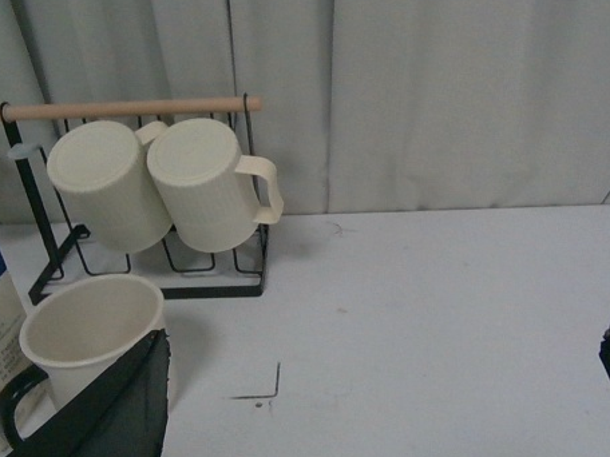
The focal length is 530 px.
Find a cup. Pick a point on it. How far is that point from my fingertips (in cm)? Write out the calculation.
Where the fingertips would meet: at (363, 333), depth: about 10.0 cm
Cup: at (201, 170), depth: about 41.5 cm
Ahead = object depth - fingertip depth = 41.5 - 10.0 = 31.5 cm
Right of the fingertips: about -10.2 cm
Down from the fingertips: about -5.6 cm
Straight-line distance = sqrt(ahead^2 + right^2 + down^2) = sqrt(31.5^2 + (-10.2)^2 + (-5.6)^2) = 33.6 cm
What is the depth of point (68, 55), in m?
0.521
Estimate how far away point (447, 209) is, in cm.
64.6
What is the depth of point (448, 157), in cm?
59.2
